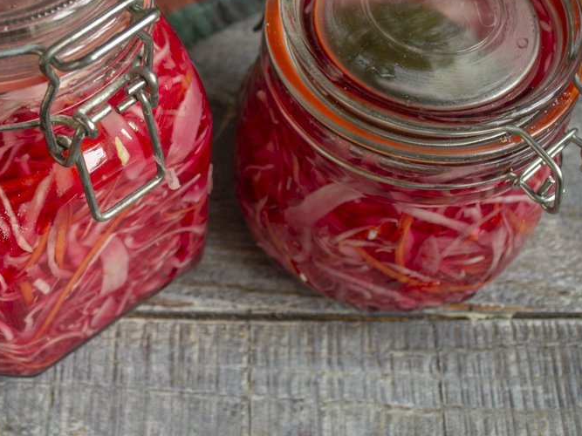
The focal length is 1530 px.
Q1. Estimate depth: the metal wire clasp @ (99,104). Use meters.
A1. 0.44

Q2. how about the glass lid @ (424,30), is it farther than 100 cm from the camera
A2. no

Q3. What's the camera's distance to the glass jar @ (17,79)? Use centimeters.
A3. 43

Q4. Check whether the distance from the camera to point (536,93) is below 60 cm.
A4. yes

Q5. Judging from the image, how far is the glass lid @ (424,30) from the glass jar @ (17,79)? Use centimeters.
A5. 13

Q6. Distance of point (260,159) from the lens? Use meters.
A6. 0.52

